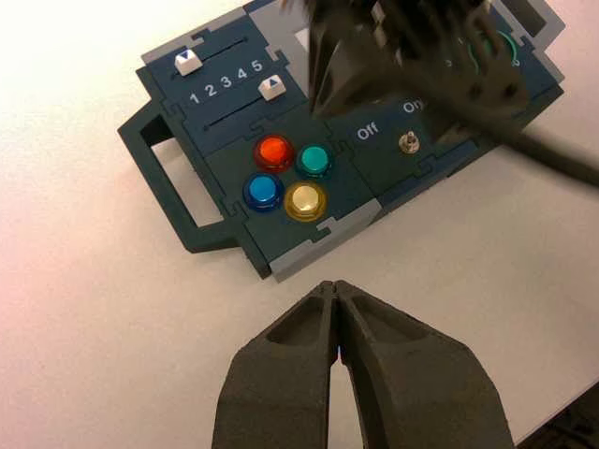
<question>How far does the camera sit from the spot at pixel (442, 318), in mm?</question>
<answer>392mm</answer>
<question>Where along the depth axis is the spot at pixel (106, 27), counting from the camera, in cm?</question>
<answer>45.4cm</answer>
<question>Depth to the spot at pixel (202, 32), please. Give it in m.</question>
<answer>0.356m</answer>
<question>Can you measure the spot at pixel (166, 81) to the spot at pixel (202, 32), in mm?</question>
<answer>57mm</answer>
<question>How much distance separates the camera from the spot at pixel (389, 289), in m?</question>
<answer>0.397m</answer>
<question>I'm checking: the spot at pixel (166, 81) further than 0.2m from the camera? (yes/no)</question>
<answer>yes</answer>
